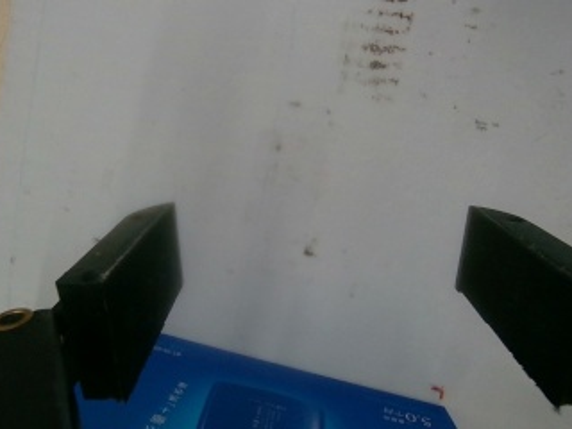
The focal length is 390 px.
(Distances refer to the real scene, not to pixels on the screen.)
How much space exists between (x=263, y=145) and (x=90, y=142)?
12.6 centimetres

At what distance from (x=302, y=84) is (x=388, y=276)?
0.477ft

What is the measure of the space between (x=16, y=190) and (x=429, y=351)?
12.71 inches

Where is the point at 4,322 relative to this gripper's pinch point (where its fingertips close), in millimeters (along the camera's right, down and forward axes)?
(-54, 10, -51)

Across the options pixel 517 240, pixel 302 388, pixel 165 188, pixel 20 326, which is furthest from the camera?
pixel 165 188

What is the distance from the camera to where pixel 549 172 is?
26.1cm

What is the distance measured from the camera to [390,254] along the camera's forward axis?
0.272 metres

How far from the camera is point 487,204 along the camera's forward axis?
0.871 feet

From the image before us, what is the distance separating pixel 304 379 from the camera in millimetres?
267

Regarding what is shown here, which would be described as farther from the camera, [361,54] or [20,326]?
[361,54]

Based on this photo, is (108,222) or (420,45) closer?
(420,45)

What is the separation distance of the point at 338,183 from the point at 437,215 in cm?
7.1

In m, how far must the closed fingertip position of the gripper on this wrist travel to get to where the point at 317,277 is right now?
0.167

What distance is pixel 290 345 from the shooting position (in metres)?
0.281

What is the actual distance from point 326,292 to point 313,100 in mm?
134

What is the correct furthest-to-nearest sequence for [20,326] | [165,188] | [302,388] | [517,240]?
[165,188], [302,388], [517,240], [20,326]

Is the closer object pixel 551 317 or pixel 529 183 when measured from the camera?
pixel 551 317

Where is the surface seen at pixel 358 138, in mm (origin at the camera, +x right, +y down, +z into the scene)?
(50, -52, 267)

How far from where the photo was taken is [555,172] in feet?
0.856

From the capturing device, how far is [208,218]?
27.7 cm

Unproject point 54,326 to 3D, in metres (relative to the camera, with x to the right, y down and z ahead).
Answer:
(-0.038, 0.018, 0.062)

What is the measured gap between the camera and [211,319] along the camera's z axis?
0.283m

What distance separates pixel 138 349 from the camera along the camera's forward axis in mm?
76

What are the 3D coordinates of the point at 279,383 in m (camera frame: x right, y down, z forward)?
(-0.004, 0.110, 0.252)

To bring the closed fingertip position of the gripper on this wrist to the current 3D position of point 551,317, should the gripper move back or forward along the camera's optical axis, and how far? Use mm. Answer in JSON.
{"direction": "back", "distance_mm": 40}

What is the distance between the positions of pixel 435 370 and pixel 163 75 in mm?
284

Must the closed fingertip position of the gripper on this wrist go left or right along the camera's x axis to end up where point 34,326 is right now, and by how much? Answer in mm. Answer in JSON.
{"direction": "left", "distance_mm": 48}
